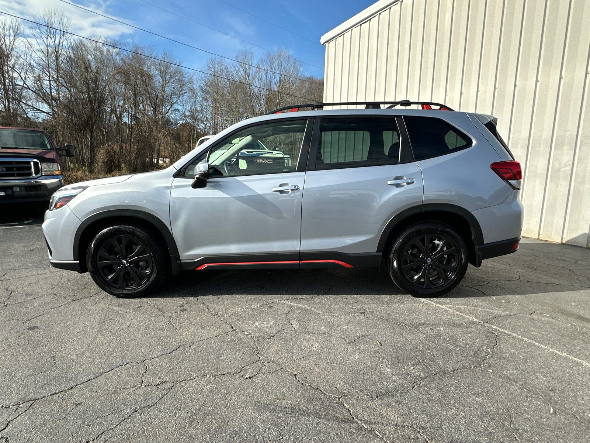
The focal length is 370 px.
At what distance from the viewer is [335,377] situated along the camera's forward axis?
2449 mm

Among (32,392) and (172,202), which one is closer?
(32,392)

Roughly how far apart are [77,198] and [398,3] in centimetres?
829

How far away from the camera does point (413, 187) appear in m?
3.58

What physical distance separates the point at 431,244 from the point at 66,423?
3228 mm

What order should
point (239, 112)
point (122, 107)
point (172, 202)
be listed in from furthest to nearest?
1. point (239, 112)
2. point (122, 107)
3. point (172, 202)

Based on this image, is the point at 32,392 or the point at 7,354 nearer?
the point at 32,392

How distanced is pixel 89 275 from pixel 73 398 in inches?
103

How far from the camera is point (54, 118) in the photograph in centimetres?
1758

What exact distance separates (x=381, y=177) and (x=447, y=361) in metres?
1.73

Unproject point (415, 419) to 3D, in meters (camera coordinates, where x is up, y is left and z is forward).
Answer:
(-1.10, -0.67, 2.06)

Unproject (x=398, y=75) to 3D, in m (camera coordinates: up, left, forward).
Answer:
(3.52, -2.48, 8.95)

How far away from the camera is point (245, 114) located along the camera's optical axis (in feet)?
107

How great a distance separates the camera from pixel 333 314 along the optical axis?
135 inches

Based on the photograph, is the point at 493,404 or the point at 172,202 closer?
the point at 493,404

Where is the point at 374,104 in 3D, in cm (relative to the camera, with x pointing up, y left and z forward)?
(126, -85, 400)

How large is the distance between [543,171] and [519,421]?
5.79m

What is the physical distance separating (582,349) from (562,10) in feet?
19.0

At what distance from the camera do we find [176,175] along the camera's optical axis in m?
3.64

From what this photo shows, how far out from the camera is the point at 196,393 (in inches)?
89.7

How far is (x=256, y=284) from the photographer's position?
421 cm

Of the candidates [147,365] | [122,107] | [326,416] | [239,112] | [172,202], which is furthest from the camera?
[239,112]

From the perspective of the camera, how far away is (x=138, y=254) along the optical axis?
12.0 ft
